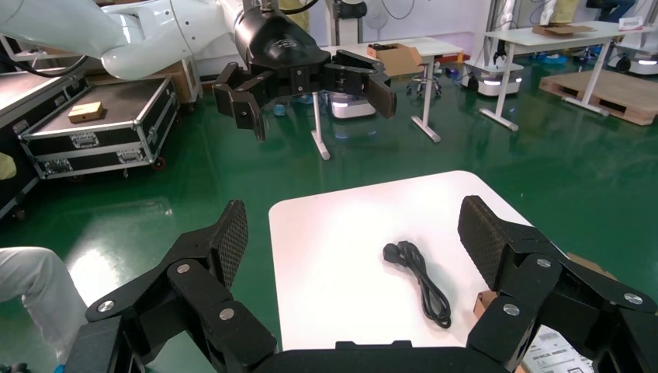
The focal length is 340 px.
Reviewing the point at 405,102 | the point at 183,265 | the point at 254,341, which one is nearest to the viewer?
the point at 254,341

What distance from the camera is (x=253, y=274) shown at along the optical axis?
1661 mm

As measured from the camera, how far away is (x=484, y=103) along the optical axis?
11.265ft

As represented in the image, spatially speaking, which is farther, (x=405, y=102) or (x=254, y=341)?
(x=405, y=102)

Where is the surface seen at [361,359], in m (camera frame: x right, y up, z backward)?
(0.006, -0.034, -0.067)

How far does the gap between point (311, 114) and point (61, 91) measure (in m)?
2.01

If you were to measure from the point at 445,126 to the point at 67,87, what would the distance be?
3.05m

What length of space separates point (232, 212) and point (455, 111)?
3511 millimetres

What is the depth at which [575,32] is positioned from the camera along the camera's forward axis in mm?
2756

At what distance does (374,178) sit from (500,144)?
1.14m

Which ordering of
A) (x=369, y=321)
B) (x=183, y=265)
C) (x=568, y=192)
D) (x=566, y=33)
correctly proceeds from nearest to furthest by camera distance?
(x=183, y=265) → (x=369, y=321) → (x=568, y=192) → (x=566, y=33)

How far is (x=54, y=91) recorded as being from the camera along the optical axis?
92.24 inches

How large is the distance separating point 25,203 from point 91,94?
98.4 centimetres

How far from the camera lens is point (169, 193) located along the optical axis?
224.7 cm

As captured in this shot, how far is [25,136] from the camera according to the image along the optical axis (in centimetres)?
202.9

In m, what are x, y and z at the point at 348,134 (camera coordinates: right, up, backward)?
(0.146, 0.493, -2.977)

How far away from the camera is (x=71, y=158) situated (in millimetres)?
2158

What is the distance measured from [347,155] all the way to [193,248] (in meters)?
2.56

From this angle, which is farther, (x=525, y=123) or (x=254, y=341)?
(x=525, y=123)

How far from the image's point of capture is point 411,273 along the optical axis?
671mm

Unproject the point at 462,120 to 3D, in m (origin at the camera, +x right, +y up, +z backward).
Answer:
(1.207, 0.647, -3.117)

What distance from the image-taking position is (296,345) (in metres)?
0.55
